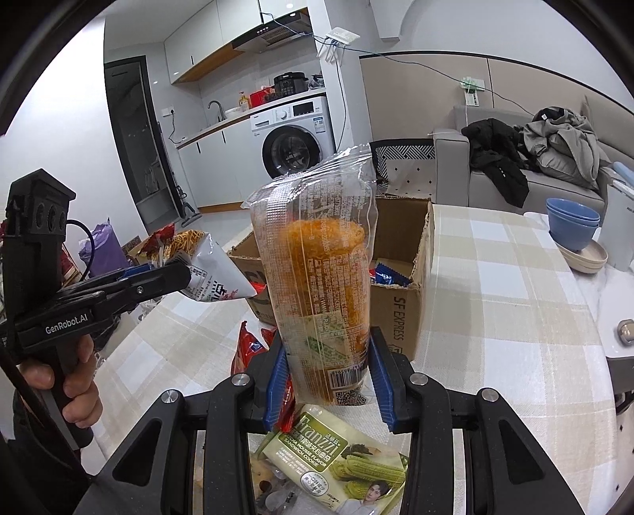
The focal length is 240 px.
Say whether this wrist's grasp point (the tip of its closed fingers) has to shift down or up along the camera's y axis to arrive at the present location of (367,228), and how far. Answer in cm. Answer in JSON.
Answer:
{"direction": "up", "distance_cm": 5.4}

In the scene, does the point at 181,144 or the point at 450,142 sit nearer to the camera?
the point at 450,142

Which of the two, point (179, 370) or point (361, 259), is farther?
point (179, 370)

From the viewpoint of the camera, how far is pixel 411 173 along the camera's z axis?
1.927m

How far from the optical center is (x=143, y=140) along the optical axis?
214.6 centimetres

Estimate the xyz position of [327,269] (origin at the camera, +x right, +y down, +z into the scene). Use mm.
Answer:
(0, -2, 88)

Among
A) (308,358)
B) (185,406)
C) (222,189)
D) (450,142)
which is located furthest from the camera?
(222,189)

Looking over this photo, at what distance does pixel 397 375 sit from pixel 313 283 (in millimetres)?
46

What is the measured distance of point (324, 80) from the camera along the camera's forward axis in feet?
4.165

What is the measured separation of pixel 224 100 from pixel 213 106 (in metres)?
0.195

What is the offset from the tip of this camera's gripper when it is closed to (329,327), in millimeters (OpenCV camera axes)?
(-1, -15, -33)

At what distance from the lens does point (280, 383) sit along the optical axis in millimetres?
85

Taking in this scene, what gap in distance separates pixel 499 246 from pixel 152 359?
60.9 cm

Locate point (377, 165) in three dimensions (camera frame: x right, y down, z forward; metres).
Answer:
(0.450, -0.988, 2.008)

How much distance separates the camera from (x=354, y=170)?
0.088 meters

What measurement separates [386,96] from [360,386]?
86.54 inches

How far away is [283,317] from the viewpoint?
0.098m

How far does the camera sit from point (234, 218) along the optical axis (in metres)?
2.180

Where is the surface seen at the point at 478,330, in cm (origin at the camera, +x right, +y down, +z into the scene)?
(17.6, 6.6, 23.9)

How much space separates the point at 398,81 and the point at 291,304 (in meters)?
2.182

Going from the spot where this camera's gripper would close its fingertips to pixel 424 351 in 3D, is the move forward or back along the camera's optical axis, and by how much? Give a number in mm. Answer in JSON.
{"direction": "forward", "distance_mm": 107}

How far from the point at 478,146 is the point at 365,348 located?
4.750 feet

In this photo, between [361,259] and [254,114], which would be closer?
[361,259]

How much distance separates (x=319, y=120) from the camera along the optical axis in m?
1.448

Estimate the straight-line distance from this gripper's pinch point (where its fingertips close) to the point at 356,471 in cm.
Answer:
10.5

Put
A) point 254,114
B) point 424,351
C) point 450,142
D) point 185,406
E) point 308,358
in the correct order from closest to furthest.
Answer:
point 185,406 < point 308,358 < point 424,351 < point 450,142 < point 254,114

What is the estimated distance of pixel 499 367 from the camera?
194 mm
